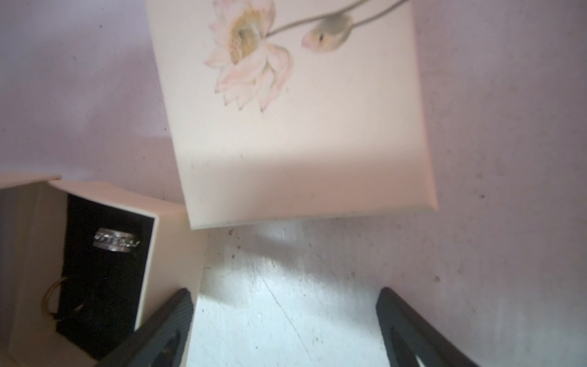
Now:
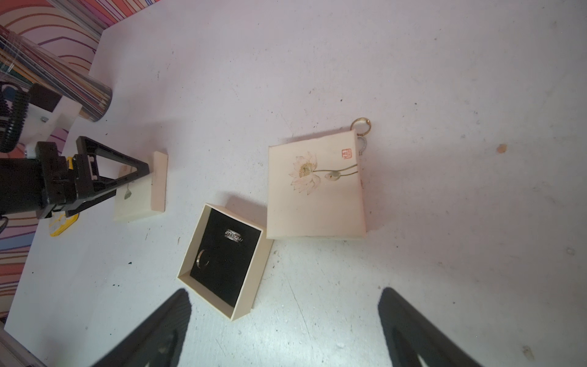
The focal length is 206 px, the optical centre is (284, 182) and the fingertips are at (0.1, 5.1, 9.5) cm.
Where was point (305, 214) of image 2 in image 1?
[264, 163]
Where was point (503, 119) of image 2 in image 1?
out of view
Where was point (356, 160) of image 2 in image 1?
out of view
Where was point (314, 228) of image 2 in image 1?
[293, 199]
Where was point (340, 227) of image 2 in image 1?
[365, 184]
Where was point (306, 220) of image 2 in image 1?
[269, 183]
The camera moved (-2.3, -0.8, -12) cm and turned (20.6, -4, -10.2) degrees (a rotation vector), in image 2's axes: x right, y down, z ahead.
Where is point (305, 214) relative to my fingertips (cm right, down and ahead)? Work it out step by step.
Match in image 1: (264, 163)
Lens distortion: small
Without the rotation = (264, 163) rotated by (-20.6, 4, 10.2) degrees = (275, 236)
Parallax in x = 275 − 305 = -30 px
Pixels from centre = 275 − 284 = -9 px
Depth = (focal length × move right − pixels from centre × move ahead) ÷ parallax = (206 × (-2.3) − (-9) × (-12)) ÷ (-30) = (-473.8 − 108) ÷ (-30) = -581.8 ÷ (-30) = 19.4 cm
Right of the camera ≈ 2.0 cm
Down from the camera ≈ 2.8 cm
From the fingertips = (right, down, depth) − fingertips = (2.0, 2.8, 19.4) − (0.1, 5.1, 9.5) = (1.9, -2.3, 9.9) cm
If I closed now, would that point be between the fingertips? no
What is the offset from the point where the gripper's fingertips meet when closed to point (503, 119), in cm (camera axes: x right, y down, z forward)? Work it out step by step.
Match in image 1: out of view, so can't triangulate
Depth ≈ 18.1 cm
Right of the camera ≈ 19.4 cm
Down from the camera ≈ -5.2 cm
From the fingertips = (right, down, depth) − fingertips = (19.4, -5.2, 18.1) − (0.1, 5.1, 9.5) = (19.3, -10.3, 8.6) cm
If I closed now, would that point be between the fingertips? no
